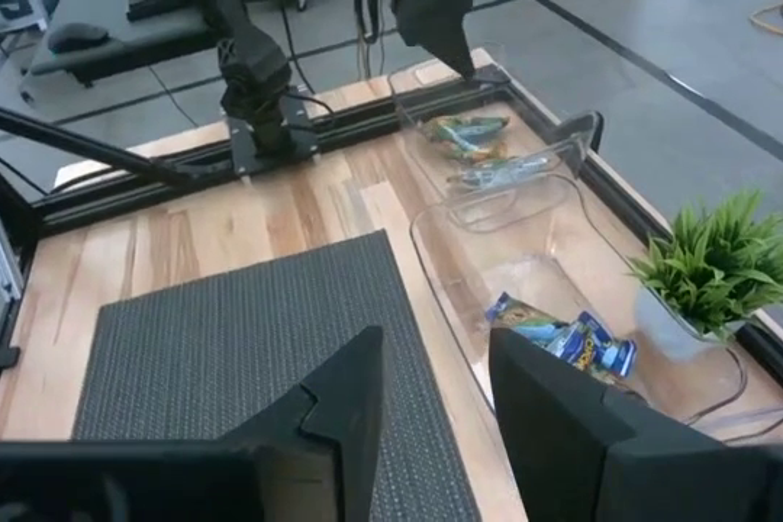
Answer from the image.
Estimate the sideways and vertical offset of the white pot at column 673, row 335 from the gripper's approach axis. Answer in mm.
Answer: 226 millimeters to the right; 140 millimeters down.
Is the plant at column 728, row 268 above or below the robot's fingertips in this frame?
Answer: Above.
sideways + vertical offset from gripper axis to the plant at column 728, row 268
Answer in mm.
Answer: 232 millimeters to the right; 66 millimeters down.
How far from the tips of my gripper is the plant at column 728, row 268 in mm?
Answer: 327 millimeters.
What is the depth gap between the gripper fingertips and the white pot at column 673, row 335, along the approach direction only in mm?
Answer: 256 millimeters.
